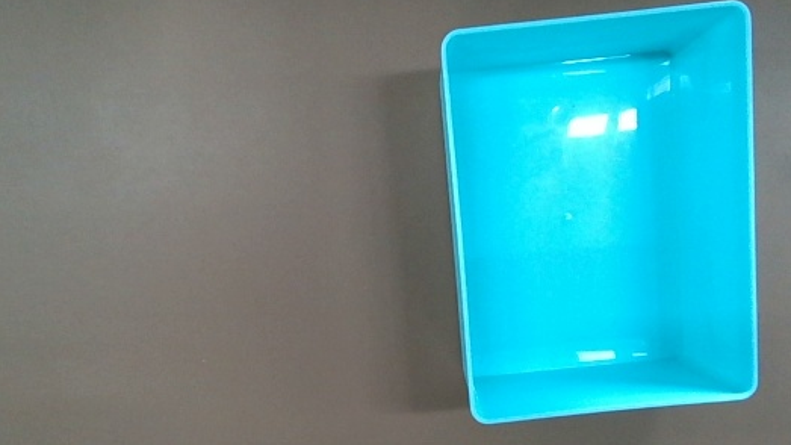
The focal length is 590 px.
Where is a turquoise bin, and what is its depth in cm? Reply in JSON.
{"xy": [598, 129], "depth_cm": 56.1}
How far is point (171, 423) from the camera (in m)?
0.601
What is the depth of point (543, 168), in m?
0.566
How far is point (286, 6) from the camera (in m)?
0.554
